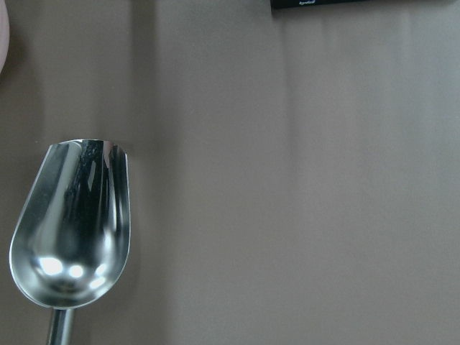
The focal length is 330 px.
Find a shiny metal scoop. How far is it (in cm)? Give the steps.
Pixel: (72, 223)
Opposite edges: (46, 307), (109, 143)
Apparent size = √((109 − 46)² + (307 − 143)²) = 176 px
Actual size ≈ 14.7 cm
Distance from the camera = focal length × actual size / apparent size = 330 × 14.7 / 176 = 27.6 cm
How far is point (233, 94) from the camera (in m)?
0.329
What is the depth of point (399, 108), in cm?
33.5
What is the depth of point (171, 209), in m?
0.323
